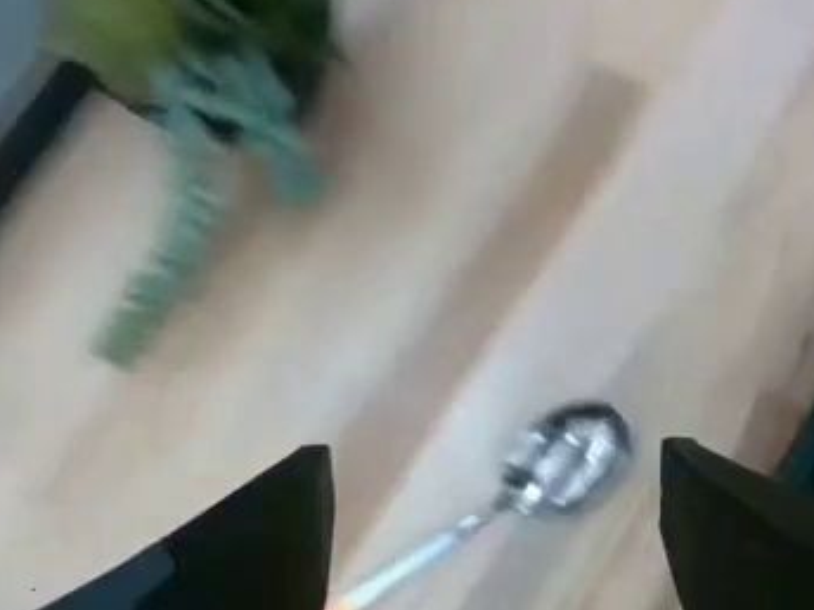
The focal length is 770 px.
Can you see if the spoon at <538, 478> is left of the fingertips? No.
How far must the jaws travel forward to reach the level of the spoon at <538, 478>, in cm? The spoon at <538, 478>: 15.6 cm.
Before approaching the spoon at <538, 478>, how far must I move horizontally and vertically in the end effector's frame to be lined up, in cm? It's 3.3 cm to the right and 9.0 cm down in the gripper's frame.
